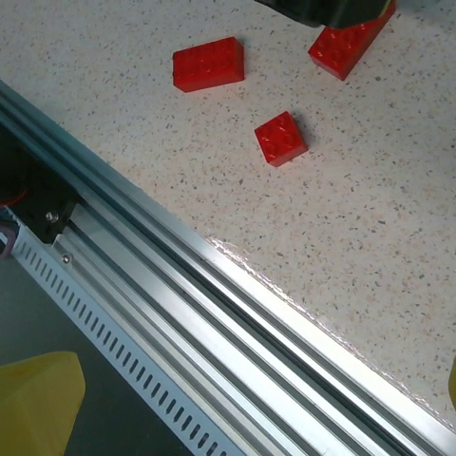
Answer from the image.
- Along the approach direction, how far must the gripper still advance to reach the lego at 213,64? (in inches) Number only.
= 11.1
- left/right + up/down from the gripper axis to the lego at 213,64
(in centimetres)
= left 4.3 and up 6.1
